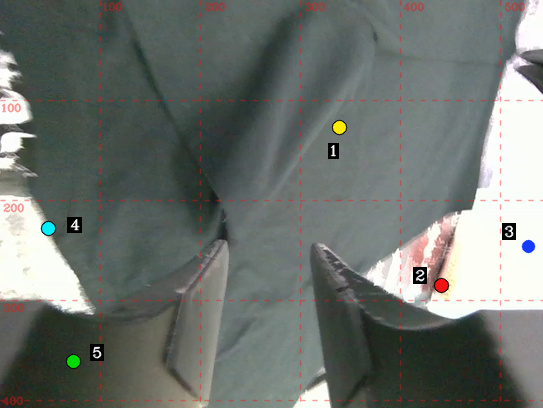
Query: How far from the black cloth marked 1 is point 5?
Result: 31.3 cm
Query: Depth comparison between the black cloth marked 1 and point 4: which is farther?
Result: the black cloth marked 1
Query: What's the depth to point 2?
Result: 68.9 cm
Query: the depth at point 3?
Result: 75.7 cm
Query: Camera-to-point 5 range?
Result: 4.3 cm
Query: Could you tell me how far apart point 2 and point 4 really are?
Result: 71.3 cm
